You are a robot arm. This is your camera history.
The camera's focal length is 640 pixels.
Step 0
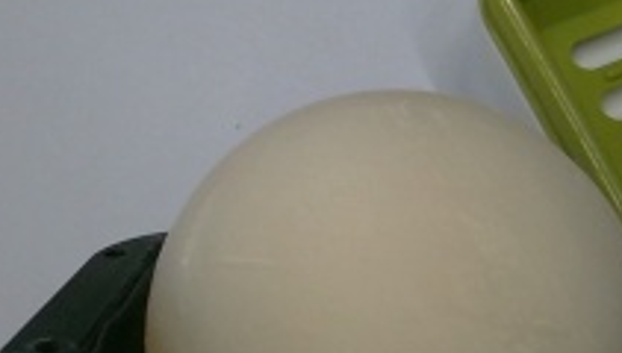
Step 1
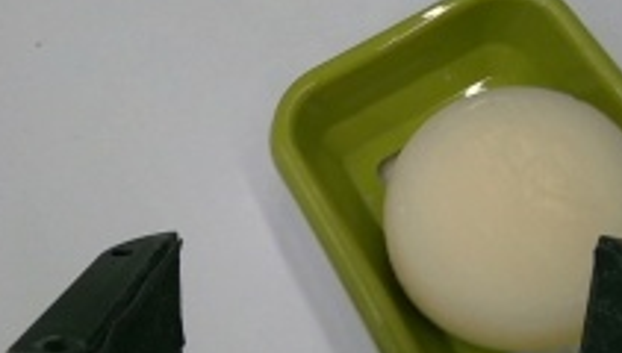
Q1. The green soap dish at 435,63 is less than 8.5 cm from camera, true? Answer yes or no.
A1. no

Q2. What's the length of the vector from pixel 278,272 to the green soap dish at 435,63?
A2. 8.1 cm

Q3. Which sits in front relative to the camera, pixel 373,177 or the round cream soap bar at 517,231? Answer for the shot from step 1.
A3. the round cream soap bar at 517,231

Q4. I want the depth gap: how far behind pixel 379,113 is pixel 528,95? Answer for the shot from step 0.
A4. 8.3 cm

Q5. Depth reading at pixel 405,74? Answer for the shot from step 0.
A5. 19.9 cm

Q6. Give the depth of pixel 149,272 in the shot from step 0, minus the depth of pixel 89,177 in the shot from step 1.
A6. -14.0 cm

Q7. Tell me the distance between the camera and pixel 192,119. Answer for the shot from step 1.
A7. 22.8 cm

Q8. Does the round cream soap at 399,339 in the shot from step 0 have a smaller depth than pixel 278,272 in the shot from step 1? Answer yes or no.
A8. yes

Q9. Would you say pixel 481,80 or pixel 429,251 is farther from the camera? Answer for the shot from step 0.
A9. pixel 481,80

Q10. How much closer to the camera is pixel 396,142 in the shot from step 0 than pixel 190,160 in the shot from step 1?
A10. 14.6 cm

